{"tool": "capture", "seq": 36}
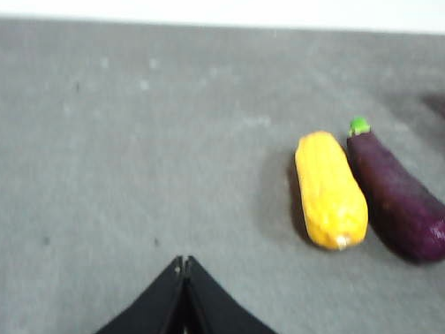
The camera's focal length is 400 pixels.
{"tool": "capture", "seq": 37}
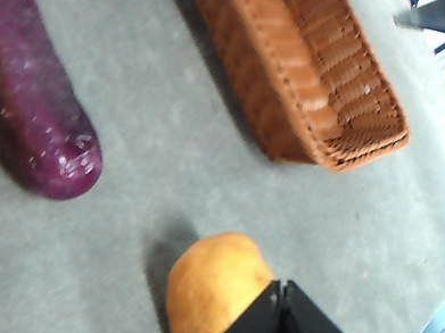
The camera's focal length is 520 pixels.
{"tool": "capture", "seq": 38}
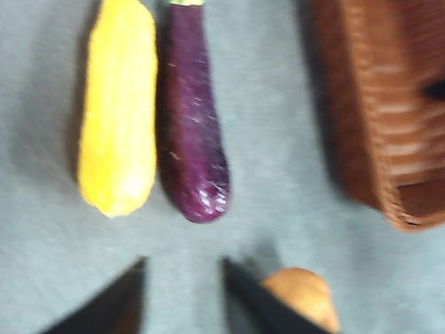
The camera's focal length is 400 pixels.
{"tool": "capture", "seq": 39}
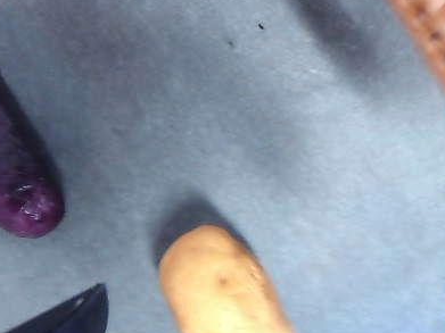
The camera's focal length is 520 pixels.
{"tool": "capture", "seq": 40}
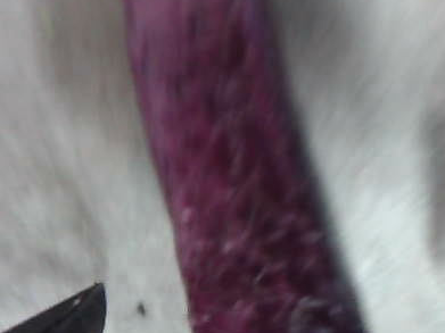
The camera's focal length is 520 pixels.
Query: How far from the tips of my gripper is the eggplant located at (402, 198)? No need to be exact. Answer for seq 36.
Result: About 21 cm from the eggplant located at (402, 198).
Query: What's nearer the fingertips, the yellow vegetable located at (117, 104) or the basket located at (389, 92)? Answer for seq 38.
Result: The yellow vegetable is closer.
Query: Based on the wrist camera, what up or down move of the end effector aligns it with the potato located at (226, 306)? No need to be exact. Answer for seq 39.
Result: 7 cm down in the tool frame.
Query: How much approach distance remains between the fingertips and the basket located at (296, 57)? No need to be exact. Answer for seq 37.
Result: About 38 cm.
